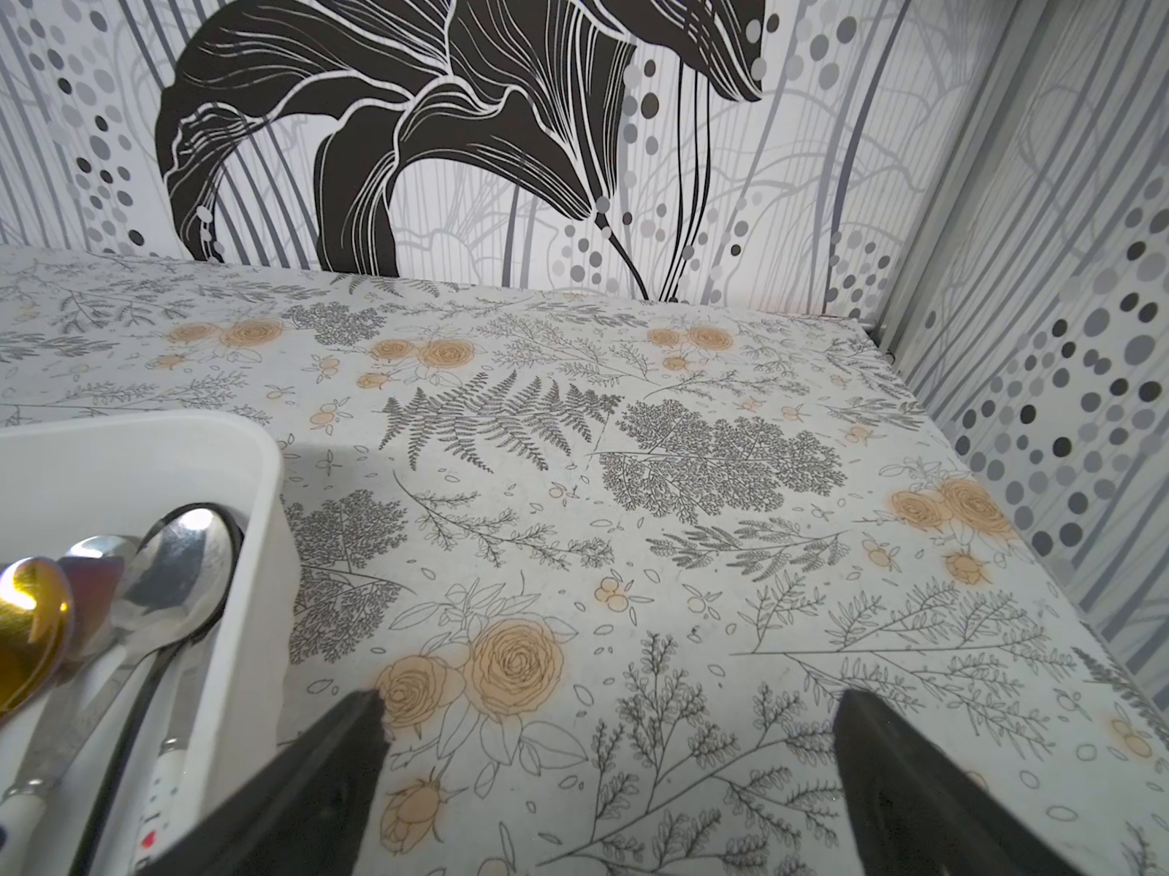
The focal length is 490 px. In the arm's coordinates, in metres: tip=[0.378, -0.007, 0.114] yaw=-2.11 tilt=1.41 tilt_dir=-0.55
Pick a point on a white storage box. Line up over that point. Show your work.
White storage box: pixel (74, 479)
Going straight down, the gripper lands: below the picture
Offset right in the picture ~ -0.209 m
Offset up in the picture ~ 0.099 m
Picture right, in the arm's axes = (cos(yaw), sin(yaw)) = (cos(-2.11), sin(-2.11)) = (-0.513, -0.858)
Picture up, in the arm's axes = (-sin(yaw), cos(yaw)) = (0.858, -0.513)
Move = offset right * picture right + offset up * picture up = -0.209 * (-0.513, -0.858) + 0.099 * (0.858, -0.513) = (0.192, 0.129) m
Target = tip + move = (0.378, -0.007) + (0.192, 0.129) = (0.570, 0.122) m
Distance to move = sqrt(0.192**2 + 0.129**2) = 0.231 m
Lined up already (within 0.02 m)? 0.231 >= 0.02, so no
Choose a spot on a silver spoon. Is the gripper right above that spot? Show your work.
Silver spoon: pixel (176, 579)
Going straight down, the gripper lands: below the picture
Offset right in the picture ~ -0.168 m
Offset up in the picture ~ 0.079 m
Picture right, in the arm's axes = (cos(yaw), sin(yaw)) = (cos(-2.11), sin(-2.11)) = (-0.513, -0.858)
Picture up, in the arm's axes = (-sin(yaw), cos(yaw)) = (0.858, -0.513)
Move = offset right * picture right + offset up * picture up = -0.168 * (-0.513, -0.858) + 0.079 * (0.858, -0.513) = (0.154, 0.104) m
Target = tip + move = (0.378, -0.007) + (0.154, 0.104) = (0.532, 0.097) m
Distance to move = sqrt(0.154**2 + 0.104**2) = 0.186 m
Lined up (within 0.02 m)? 0.186 >= 0.02, so no
